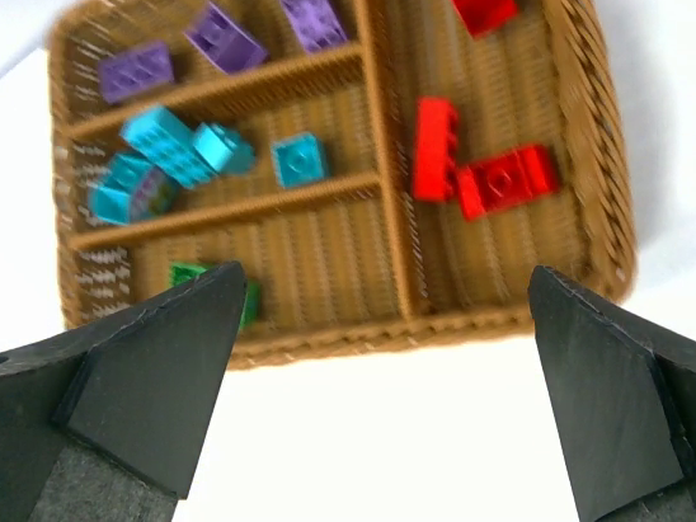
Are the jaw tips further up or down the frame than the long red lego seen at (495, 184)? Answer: Down
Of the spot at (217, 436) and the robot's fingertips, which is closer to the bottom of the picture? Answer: The spot at (217, 436)
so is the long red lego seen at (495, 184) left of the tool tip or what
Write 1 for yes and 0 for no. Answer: 0
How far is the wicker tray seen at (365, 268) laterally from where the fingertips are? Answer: Left 1 inch
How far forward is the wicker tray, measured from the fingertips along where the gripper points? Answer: About 5 inches
